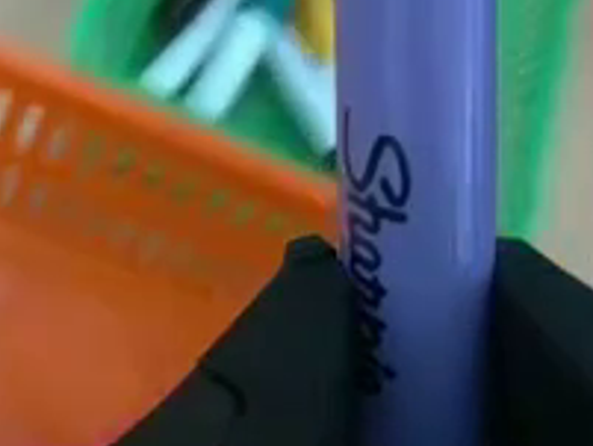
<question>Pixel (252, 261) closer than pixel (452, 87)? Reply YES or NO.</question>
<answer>NO.</answer>
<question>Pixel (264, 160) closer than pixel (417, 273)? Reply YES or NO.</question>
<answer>NO.</answer>
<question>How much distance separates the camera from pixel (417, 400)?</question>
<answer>Roughly 9.3cm.</answer>
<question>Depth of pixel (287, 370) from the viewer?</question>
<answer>Roughly 7.6cm.</answer>
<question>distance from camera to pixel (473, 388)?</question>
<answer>Roughly 9.4cm.</answer>
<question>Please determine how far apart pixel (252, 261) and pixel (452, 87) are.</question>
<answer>Roughly 14.4cm.</answer>
